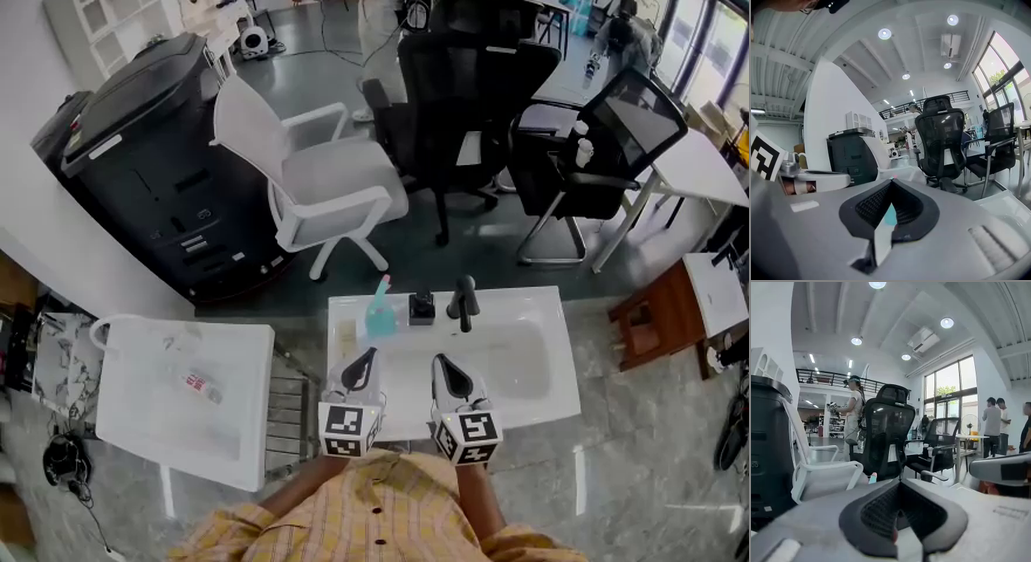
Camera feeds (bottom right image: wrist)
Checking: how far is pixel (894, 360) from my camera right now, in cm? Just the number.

584.0

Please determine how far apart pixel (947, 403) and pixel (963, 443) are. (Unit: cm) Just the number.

317.6

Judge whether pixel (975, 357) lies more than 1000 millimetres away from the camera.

Yes.

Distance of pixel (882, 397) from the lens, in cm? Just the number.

88.2

